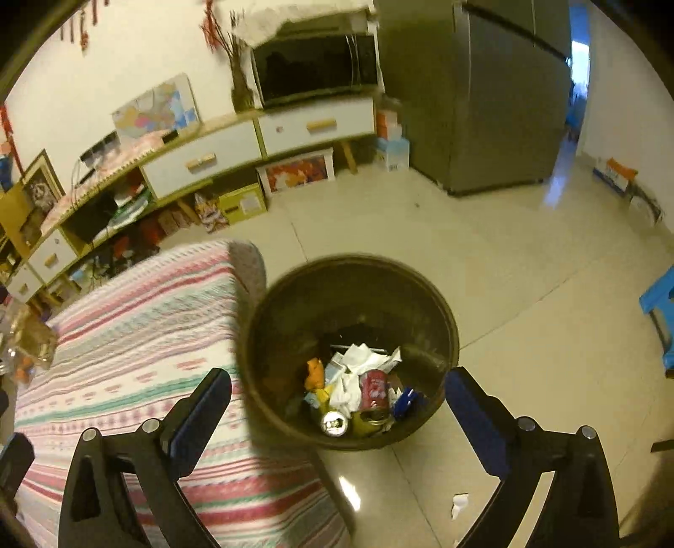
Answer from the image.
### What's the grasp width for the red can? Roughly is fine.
around 0.04 m

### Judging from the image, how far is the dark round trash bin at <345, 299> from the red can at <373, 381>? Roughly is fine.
around 0.14 m

